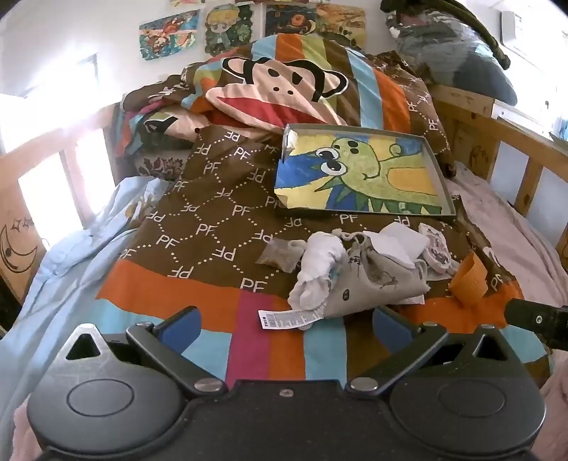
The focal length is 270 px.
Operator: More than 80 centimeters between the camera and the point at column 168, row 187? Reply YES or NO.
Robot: NO
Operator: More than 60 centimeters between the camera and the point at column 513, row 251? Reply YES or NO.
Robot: NO
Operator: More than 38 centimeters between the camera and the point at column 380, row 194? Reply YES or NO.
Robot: YES
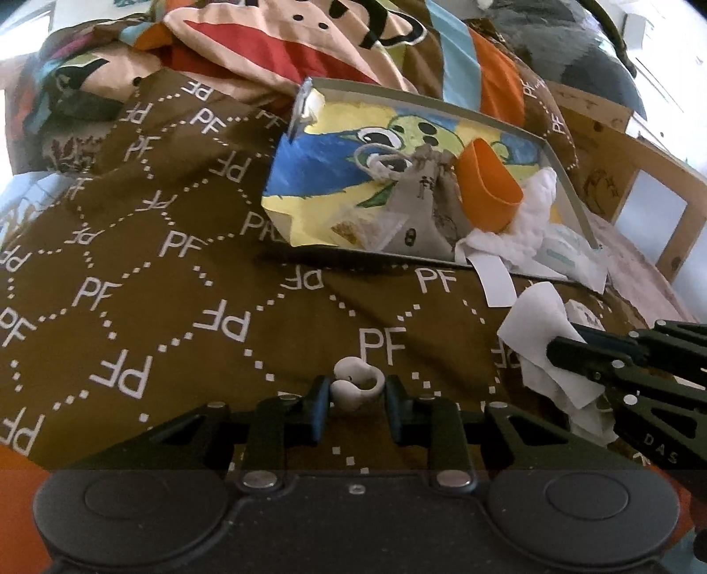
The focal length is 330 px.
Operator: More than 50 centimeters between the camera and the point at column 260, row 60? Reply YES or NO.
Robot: NO
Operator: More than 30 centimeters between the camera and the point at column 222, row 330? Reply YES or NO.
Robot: NO
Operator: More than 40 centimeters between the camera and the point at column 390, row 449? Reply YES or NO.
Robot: NO
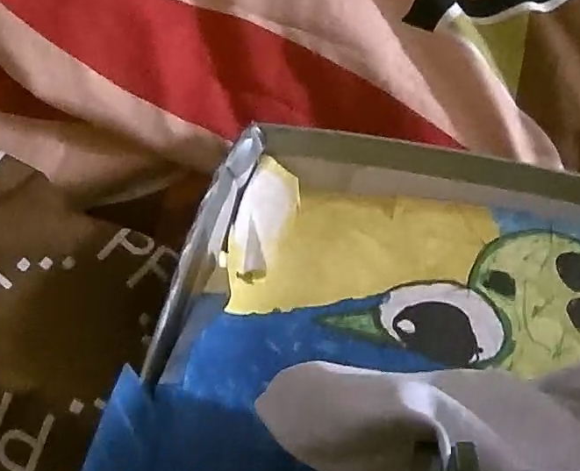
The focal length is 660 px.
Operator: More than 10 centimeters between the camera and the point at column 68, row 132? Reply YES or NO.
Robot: YES
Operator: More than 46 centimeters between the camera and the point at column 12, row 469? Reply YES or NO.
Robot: NO
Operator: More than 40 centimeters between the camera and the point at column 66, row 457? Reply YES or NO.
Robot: NO
